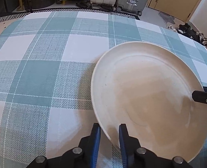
- farthest of the large cream plate at (144, 90) and the point at (57, 7): The point at (57, 7).
- farthest of the point at (204, 97) and the point at (48, 152): The point at (204, 97).
- farthest of the point at (31, 74) and the point at (178, 3): The point at (178, 3).
- farthest of the point at (126, 23) and the point at (173, 121): The point at (126, 23).
- distance from the point at (204, 97) to the large cream plate at (144, 90): 3.9 inches.
- the point at (31, 74) / the point at (48, 152) distance: 4.3 inches.
- the point at (178, 3) / the point at (57, 7) distance: 76.5 inches.
